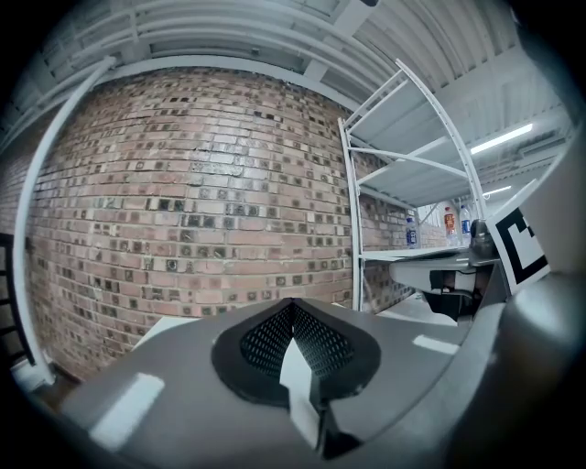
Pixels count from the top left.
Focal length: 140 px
the point at (319, 132) camera depth = 0.822 m
the point at (352, 202) range from camera = 0.765 m
the point at (380, 114) to the point at (254, 241) depth separation = 0.103 m
more remote of the point at (334, 113) and the point at (236, 178) = The point at (334, 113)
